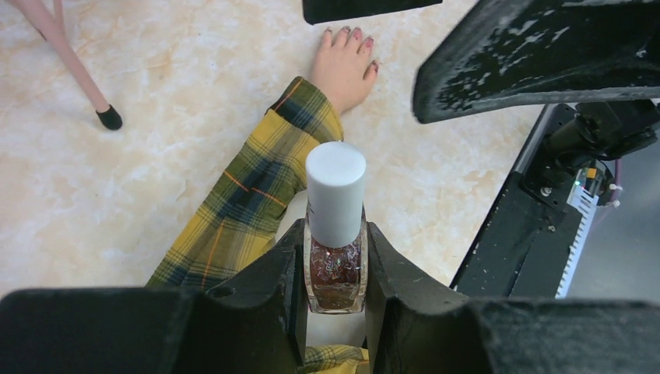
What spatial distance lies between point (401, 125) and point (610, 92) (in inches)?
15.41

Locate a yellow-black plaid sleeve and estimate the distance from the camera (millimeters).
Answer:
(250, 195), 339 millimeters

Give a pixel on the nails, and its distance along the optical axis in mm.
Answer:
(357, 35), 483 mm

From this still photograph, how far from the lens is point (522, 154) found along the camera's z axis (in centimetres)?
50.0

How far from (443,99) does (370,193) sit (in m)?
0.351

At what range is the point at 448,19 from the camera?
58.5 cm

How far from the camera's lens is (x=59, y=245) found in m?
0.326

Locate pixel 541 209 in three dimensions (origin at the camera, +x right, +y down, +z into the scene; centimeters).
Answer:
(28.6, 3.1, 46.3)

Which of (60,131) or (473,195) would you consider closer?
(60,131)

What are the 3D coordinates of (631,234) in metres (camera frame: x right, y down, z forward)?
(0.430, 0.069, 0.483)

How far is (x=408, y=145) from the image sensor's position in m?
0.463

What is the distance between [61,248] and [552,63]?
41.4 centimetres

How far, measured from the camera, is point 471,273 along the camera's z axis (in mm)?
409

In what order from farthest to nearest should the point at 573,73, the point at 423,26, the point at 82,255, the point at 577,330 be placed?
the point at 423,26 → the point at 82,255 → the point at 573,73 → the point at 577,330

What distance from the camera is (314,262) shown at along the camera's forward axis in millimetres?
107

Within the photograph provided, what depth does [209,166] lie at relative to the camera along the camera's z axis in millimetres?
390

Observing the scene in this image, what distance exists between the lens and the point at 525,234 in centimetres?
44.4

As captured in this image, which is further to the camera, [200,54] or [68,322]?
[200,54]

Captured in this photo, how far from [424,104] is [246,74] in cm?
42.3
